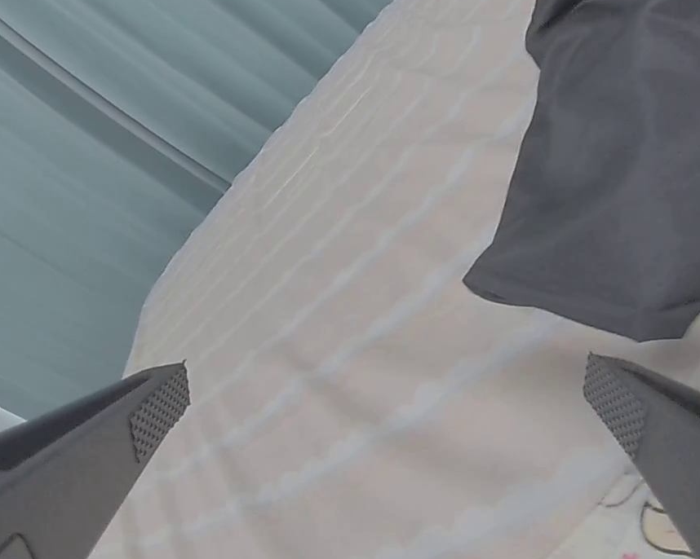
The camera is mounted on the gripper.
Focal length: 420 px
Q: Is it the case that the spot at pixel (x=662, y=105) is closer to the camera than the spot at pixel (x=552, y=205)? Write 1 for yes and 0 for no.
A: 1
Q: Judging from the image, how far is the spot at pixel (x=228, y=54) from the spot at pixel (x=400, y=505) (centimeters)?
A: About 109.9 centimetres
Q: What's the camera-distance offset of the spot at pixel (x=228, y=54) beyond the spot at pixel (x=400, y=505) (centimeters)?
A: About 75.8 centimetres
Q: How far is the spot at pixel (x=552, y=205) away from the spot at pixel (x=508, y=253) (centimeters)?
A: About 3.4 centimetres
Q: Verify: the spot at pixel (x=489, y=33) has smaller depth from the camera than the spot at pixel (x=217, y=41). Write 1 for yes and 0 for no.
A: 1
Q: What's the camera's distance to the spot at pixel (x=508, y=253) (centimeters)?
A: About 21.1 centimetres
